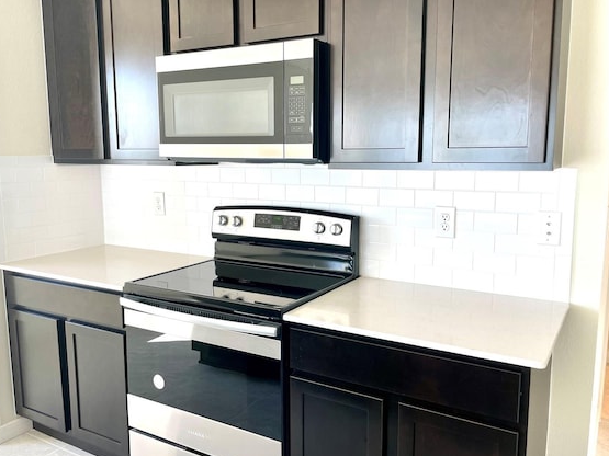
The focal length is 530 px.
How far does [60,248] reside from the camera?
9.29 feet

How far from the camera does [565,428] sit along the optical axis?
187 centimetres

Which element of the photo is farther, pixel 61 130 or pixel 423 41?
pixel 61 130

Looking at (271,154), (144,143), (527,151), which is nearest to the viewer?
(527,151)

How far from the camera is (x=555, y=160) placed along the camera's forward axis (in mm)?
1655

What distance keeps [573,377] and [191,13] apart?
1.98 metres

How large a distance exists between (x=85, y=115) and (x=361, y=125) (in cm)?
146

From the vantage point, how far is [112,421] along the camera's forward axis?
2.28 m

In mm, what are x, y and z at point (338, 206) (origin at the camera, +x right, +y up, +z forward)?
(145, 92, 2257)

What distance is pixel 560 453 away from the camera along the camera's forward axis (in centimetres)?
188

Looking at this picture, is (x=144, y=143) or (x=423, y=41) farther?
(x=144, y=143)

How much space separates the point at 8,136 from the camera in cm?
254

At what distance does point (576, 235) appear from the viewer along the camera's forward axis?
5.90 ft

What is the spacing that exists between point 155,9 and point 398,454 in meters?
1.94

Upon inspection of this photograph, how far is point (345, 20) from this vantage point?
181 centimetres

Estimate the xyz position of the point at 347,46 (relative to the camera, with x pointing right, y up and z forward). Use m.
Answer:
(0.15, 0.63, 1.82)

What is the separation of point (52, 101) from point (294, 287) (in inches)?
64.4

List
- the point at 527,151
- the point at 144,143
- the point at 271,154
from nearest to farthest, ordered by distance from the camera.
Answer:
the point at 527,151
the point at 271,154
the point at 144,143

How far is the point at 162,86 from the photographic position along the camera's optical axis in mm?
2174

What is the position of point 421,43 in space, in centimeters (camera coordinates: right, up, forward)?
(38, 60, 170)

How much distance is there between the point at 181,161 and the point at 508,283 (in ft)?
4.57

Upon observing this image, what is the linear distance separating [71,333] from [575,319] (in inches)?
80.6

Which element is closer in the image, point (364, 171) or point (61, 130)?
point (364, 171)
